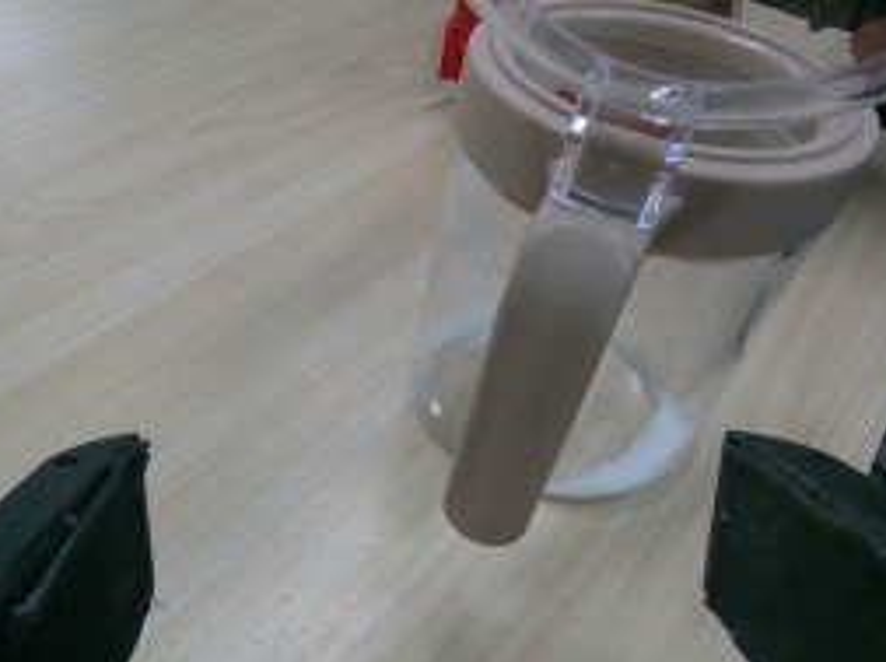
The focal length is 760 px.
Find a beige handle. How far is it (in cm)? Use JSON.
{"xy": [576, 271], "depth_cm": 11.5}
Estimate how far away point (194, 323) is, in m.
0.222
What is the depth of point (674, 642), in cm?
16.8
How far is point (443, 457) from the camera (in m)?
0.199
